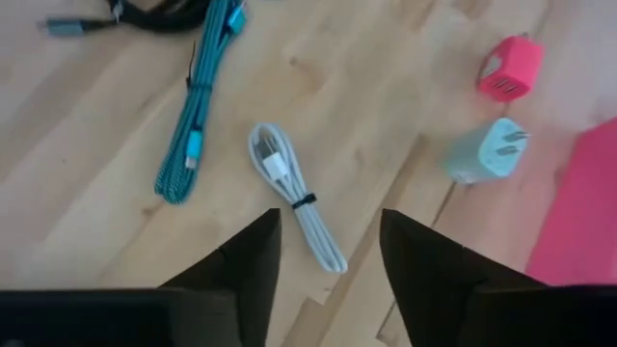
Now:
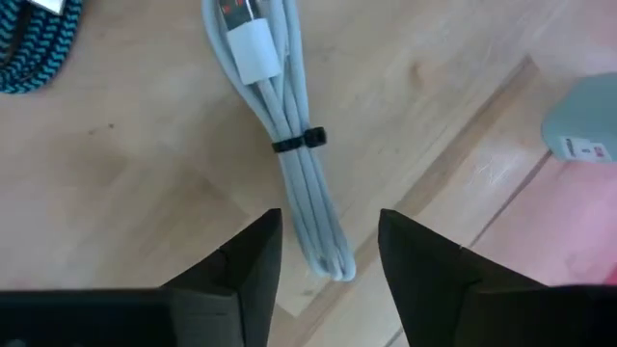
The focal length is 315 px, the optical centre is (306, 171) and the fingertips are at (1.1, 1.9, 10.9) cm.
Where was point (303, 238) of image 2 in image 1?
[317, 252]
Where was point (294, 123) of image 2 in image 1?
[299, 193]
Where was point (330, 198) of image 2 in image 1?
[324, 227]
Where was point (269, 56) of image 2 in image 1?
[282, 167]
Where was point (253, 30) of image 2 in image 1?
[274, 158]
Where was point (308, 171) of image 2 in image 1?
[310, 215]
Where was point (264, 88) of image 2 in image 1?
[282, 180]
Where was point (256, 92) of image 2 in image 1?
[279, 182]
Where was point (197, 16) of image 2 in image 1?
[247, 155]
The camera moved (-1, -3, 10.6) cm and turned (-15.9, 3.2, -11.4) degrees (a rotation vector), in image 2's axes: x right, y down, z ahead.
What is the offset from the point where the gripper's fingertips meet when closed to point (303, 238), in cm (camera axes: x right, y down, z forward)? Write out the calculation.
In image 1: (317, 252)
Lens distortion: small
Without the rotation = (317, 252) rotated by (15.9, -3.2, 11.4) degrees = (292, 162)
Shift in y = 162 - 238 = -76 px
Pixels from centre = 162 - 171 = -9 px
Depth = (focal length * move down - pixels from centre * move ahead) / shift = (315 * (-3) - (-9) * 10.6) / (-76) = (-945 - (-95.4)) / (-76) = -849.6 / (-76) = 11.2 cm
Right of the camera = (x - centre x) * depth / focal length = (303 - 306) * 11.2 / 315 = -0.1 cm
Down from the camera = (y - centre y) * depth / focal length = (238 - 171) * 11.2 / 315 = 2.4 cm
From the fingertips = (right, down, depth) - fingertips = (-0.1, 2.4, 11.2) - (1.1, 1.9, 10.9) = (-1.2, 0.5, 0.3) cm
Between the fingers? yes
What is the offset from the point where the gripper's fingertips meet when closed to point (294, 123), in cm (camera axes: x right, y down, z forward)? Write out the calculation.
In image 1: (299, 193)
Lens distortion: small, but the shift is too small to rely on once the turn is undone
Estimated depth ≈ 10.5 cm
Right of the camera = (x - centre x) * depth / focal length = (294 - 306) * 10.5 / 315 = -0.4 cm
Down from the camera = (y - centre y) * depth / focal length = (123 - 171) * 10.5 / 315 = -1.6 cm
From the fingertips = (right, down, depth) - fingertips = (-0.4, -1.6, 10.5) - (1.1, 1.9, 10.9) = (-1.5, -3.5, -0.4) cm
Between the fingers? no
